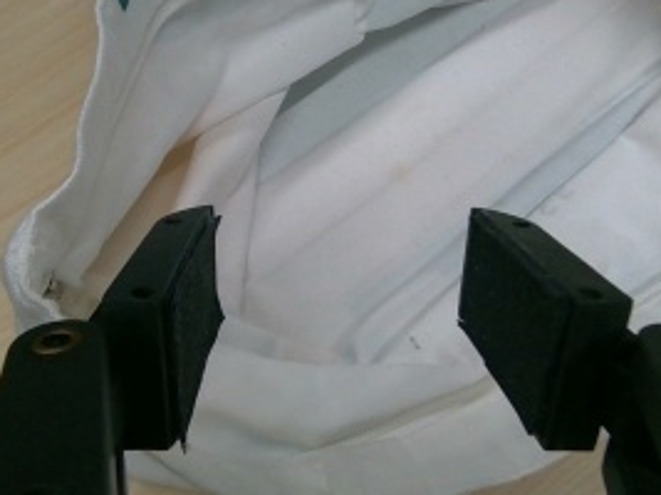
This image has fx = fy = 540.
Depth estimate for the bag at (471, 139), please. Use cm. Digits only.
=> 23.1
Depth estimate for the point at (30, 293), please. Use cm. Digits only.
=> 11.4
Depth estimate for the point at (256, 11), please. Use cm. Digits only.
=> 20.1
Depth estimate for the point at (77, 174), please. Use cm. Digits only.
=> 12.5
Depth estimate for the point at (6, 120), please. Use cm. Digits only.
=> 26.9
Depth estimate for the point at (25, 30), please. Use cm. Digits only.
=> 29.3
